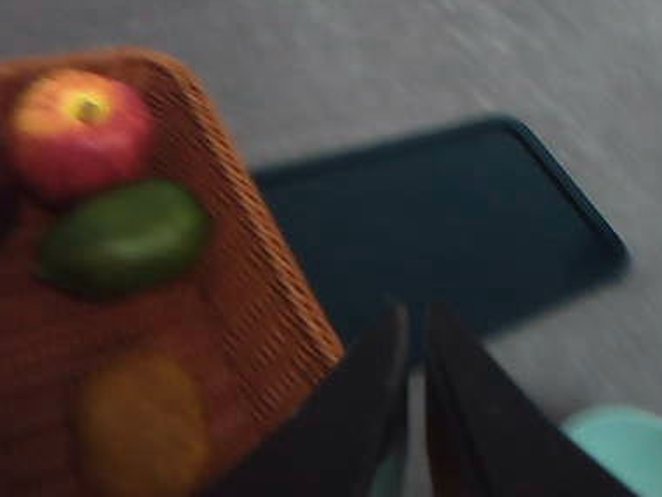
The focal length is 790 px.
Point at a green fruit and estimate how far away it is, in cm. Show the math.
Position in the image: (131, 238)
Edge pixels: (105, 193), (137, 289)
Span in the image = √((137 − 105)² + (289 − 193)²) = 101 px
True span ≈ 5.1 cm
Depth = focal length × true span ÷ span in the image = 790 × 5.1 ÷ 101 = 39.9 cm
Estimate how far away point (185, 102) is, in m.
0.465
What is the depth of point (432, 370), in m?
0.105
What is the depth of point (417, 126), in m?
0.606
